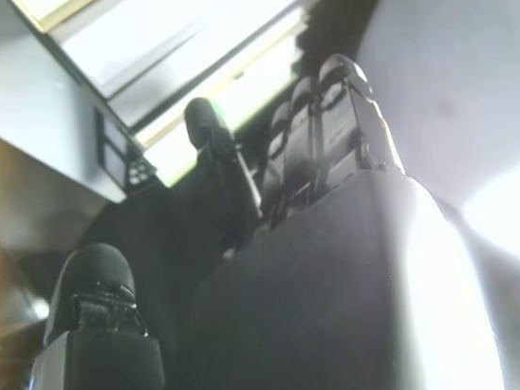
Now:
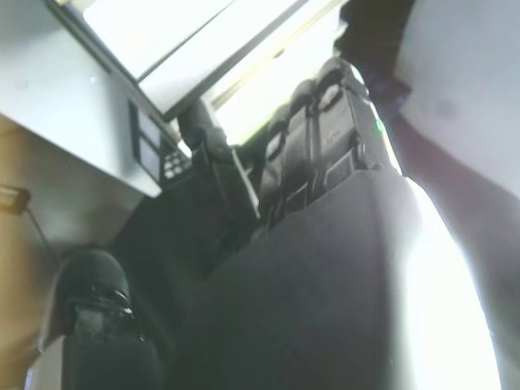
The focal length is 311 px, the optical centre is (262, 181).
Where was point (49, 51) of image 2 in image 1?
[16, 56]
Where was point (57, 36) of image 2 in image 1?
[25, 41]
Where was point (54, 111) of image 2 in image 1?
[17, 115]
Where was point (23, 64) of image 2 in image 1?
out of view
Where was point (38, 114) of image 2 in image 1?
[1, 117]
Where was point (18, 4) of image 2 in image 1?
out of view
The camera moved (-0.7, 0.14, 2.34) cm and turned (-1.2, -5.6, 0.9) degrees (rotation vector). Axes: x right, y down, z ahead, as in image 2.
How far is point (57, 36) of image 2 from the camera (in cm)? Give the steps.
Match in image 1: (25, 41)
Lens distortion: small
Without the rotation = (25, 41) rotated by (1.2, 5.6, -0.9) degrees = (66, 46)
Shift in y = 46 - 36 = 10 px
Pixels from centre = 46 - 181 = -135 px
Depth = (focal length * move down - pixels from centre * move ahead) / shift = (311 * 0.14 - (-135) * 2.34) / 10 = (43.54 - (-315.9)) / 10 = 359.44 / 10 = 35.9 cm
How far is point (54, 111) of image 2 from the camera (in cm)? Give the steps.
Match in image 1: (17, 115)
Lens distortion: small
Without the rotation = (17, 115) rotated by (1.2, 5.6, -0.9) degrees = (61, 116)
Shift in x = 61 - 54 = 7 px, too small to triangulate
Depth by eye: about 41.8 cm
